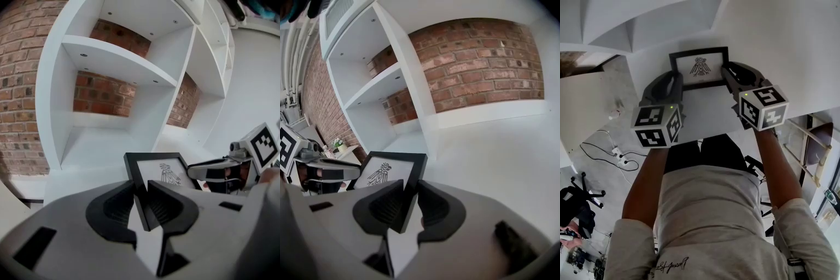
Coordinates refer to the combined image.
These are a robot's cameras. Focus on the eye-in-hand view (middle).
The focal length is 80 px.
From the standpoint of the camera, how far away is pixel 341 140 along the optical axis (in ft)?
2.412

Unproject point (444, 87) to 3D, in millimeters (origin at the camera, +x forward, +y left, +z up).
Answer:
(390, -133, 277)

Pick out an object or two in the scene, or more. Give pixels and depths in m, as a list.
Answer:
- bird drawing (379, 174): 0.134 m

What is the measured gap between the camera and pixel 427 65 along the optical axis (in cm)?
34.8

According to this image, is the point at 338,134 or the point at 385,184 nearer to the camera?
the point at 385,184

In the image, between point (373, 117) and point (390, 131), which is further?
point (390, 131)

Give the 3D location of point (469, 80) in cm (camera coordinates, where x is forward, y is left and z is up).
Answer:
(34.4, -25.7, 30.0)

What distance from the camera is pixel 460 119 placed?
377 mm

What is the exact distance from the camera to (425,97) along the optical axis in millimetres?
222

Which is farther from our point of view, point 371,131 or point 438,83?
point 438,83

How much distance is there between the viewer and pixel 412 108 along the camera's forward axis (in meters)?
0.488

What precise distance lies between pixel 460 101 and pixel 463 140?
0.257m

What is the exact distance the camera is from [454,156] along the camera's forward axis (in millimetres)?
227

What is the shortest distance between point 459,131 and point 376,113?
40.2 cm

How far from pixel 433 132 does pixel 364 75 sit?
1.468 feet

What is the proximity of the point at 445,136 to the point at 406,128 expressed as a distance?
232 millimetres

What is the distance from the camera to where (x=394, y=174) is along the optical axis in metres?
0.127

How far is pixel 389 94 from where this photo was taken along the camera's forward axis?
0.347m
